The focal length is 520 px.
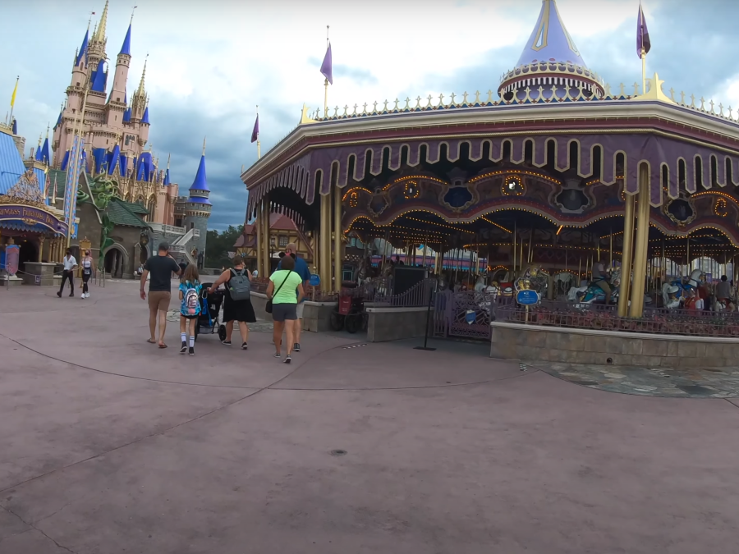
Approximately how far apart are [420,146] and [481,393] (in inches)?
274

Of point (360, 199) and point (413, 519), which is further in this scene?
point (360, 199)

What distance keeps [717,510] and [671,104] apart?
29.8 ft

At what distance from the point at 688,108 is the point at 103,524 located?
38.8 feet

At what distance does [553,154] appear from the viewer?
11870 mm

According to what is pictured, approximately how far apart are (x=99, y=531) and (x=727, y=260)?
23.4 m

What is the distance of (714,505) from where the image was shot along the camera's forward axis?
360cm

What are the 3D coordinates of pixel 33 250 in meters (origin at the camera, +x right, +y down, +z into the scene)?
(-18.00, -1.40, 28.04)

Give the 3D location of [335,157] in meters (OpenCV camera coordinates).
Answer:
(-0.84, -2.93, 12.87)

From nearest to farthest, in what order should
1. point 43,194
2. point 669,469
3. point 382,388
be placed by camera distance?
point 669,469 → point 382,388 → point 43,194

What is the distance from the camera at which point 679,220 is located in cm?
1381

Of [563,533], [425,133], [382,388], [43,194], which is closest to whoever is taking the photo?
[563,533]

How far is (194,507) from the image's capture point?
321cm

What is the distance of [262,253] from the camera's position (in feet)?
63.7

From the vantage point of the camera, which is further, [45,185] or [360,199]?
[45,185]

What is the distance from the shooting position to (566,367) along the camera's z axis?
359 inches

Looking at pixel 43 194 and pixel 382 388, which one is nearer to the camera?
pixel 382 388

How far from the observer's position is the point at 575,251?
18.1m

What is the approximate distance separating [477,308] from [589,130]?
4727 millimetres

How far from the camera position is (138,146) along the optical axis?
2967 inches

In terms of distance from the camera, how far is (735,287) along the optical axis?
70.5 ft

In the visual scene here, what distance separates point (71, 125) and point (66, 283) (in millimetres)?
54492

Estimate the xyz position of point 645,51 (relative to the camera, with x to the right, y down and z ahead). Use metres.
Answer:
(5.95, -4.86, 11.20)
